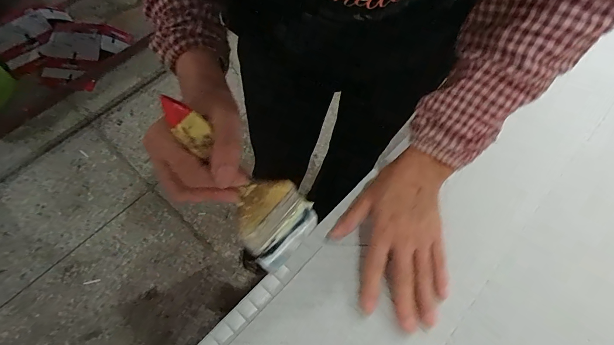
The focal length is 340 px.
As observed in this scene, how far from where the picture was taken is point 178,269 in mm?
1093

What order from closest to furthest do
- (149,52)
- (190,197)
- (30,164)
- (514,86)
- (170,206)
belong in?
1. (190,197)
2. (514,86)
3. (170,206)
4. (30,164)
5. (149,52)

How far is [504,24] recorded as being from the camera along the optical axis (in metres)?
0.30

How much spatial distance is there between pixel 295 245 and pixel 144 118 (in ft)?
4.03

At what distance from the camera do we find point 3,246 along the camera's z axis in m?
1.14

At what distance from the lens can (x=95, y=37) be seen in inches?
59.52

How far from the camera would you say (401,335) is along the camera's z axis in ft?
1.07

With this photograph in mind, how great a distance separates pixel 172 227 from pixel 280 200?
0.96 m

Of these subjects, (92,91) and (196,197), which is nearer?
(196,197)

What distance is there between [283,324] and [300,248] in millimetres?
78

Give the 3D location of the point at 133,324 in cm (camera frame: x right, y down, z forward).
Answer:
(-52.9, 46.3, 102.3)

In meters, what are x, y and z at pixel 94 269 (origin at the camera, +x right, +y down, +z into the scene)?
(-0.694, 0.316, 1.099)

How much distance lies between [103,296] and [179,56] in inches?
40.82

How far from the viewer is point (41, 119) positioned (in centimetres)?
139.1

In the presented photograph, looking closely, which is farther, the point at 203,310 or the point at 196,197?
the point at 203,310

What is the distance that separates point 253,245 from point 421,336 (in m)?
0.19

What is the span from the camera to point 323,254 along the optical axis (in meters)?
0.36

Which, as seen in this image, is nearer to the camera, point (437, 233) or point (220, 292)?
point (437, 233)

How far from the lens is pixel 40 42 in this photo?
1576mm

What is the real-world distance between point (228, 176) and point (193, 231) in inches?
38.33

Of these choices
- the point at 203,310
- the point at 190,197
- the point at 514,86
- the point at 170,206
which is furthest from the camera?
the point at 170,206

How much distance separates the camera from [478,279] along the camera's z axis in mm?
354

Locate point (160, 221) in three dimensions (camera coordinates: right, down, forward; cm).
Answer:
(-50.8, 17.1, 116.8)
